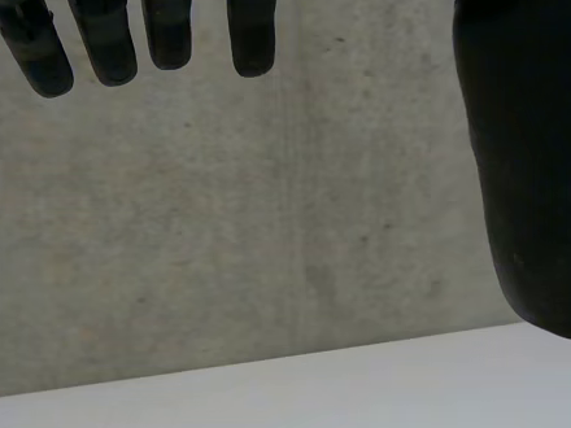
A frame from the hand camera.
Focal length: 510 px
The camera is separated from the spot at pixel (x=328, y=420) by 0.499 m.
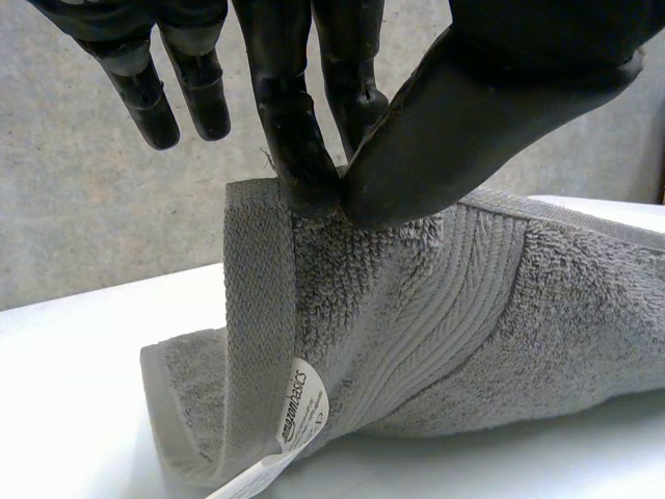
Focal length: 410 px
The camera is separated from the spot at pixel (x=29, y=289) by 0.600 m.
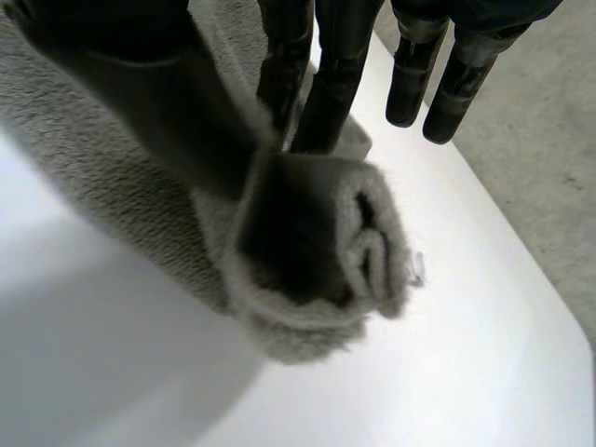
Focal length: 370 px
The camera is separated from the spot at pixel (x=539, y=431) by 0.314 m.
